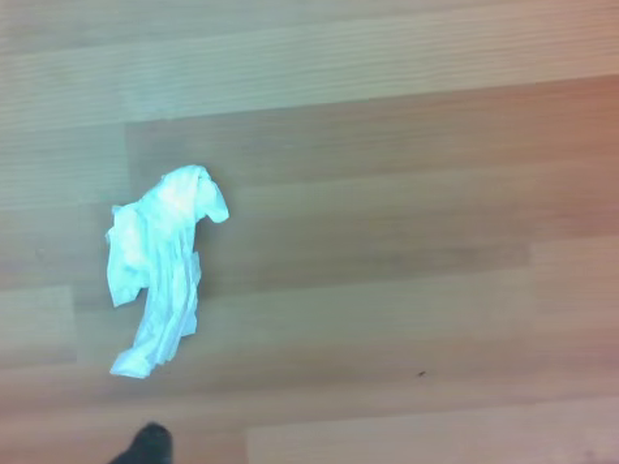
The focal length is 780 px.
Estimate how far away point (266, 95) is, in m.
0.43
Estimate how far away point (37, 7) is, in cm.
43.6
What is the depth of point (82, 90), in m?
0.43
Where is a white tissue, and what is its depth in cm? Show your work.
Position in the image: (154, 257)
Opposite edges: (110, 256), (198, 281)
Size in the image = √((198 - 110)² + (281 - 256)²) = 91 px
Real size ≈ 5.0 cm
Distance from the camera = focal length · real size / size in the image = 780 · 5.0 / 91 = 42.9 cm
